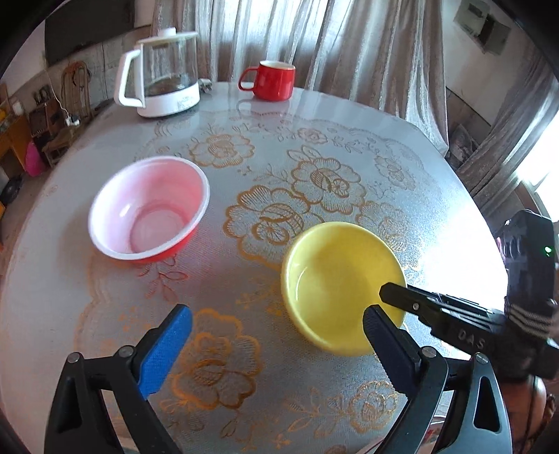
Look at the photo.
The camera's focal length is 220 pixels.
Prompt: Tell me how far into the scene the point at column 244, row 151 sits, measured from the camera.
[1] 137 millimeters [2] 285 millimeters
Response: [2] 285 millimeters

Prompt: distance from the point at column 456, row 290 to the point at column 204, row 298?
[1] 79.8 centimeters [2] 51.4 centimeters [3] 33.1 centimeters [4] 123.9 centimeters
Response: [3] 33.1 centimeters

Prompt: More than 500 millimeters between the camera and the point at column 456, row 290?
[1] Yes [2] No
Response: [2] No

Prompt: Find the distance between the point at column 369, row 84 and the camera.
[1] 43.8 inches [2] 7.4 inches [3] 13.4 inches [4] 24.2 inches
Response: [1] 43.8 inches

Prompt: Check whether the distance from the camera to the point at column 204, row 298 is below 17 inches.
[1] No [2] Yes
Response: [2] Yes

